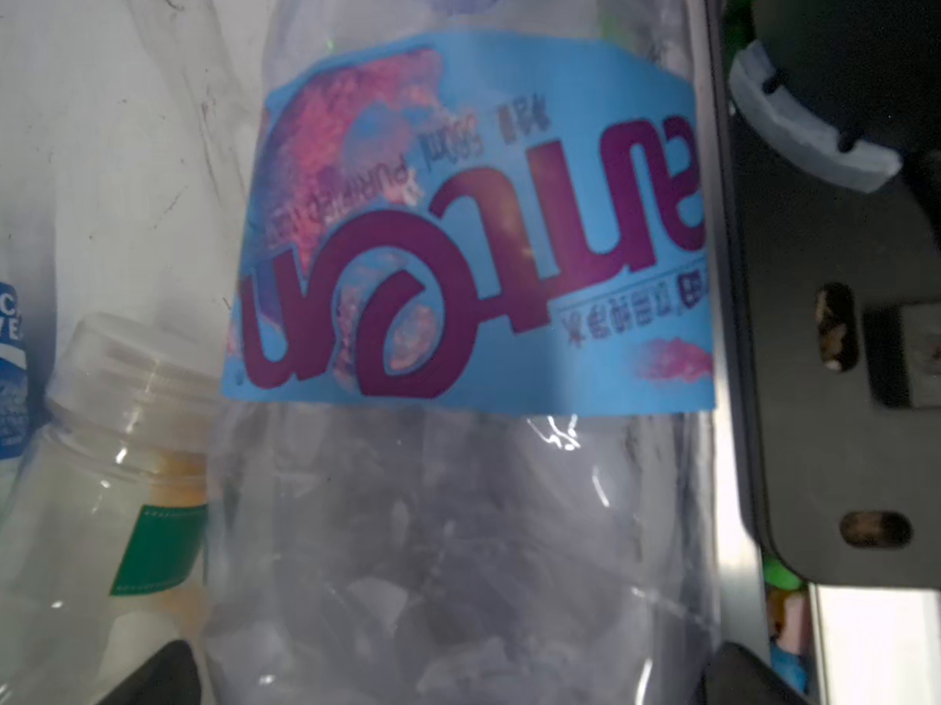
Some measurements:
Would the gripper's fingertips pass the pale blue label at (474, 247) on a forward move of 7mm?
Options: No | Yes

No

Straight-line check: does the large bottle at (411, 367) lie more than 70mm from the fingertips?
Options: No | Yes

No

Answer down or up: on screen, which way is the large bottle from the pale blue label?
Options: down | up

down

